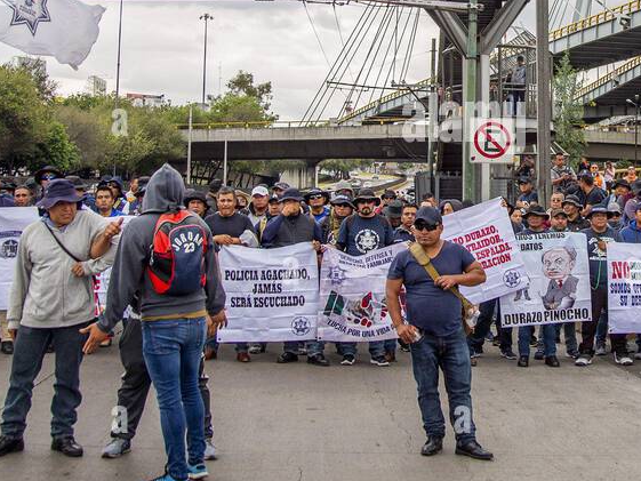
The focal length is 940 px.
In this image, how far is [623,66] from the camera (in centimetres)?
5848

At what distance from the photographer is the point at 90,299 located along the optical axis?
713 centimetres

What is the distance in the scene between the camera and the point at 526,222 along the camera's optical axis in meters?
11.3

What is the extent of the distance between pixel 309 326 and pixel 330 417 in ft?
9.68

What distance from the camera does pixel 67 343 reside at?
702 centimetres

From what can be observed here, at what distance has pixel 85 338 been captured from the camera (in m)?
7.00

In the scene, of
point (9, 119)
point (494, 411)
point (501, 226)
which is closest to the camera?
point (494, 411)

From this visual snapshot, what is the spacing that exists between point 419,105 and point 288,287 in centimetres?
3789

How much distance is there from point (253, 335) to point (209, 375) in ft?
3.50

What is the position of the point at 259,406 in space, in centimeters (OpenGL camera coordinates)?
(-50, -145, -860)

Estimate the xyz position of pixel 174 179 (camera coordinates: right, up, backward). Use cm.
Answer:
(-93, 40, -630)

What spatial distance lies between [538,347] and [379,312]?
2.05 metres

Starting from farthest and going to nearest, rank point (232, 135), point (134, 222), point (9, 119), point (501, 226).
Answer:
1. point (232, 135)
2. point (9, 119)
3. point (501, 226)
4. point (134, 222)

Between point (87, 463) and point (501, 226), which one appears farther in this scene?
point (501, 226)

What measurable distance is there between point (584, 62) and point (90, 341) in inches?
2123

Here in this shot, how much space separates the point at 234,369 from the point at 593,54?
1868 inches

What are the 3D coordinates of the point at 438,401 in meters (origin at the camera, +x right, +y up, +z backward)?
(0.87, -1.18, -6.94)

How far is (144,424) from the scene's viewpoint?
7784mm

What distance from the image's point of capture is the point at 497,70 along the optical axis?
33090mm

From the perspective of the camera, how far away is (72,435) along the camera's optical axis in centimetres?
705

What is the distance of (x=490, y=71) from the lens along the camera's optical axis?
32034 millimetres

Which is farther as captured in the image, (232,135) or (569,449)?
(232,135)

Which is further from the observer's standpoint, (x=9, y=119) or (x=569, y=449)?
(x=9, y=119)
